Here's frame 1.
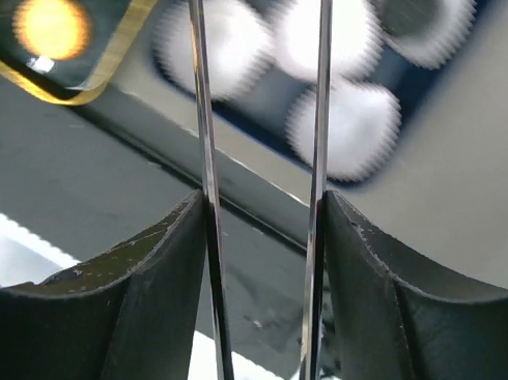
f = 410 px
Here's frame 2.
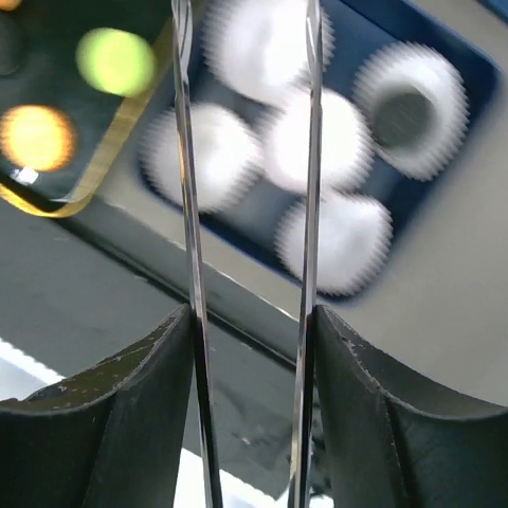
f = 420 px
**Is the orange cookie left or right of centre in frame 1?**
left

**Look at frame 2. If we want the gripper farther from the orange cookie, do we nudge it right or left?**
right

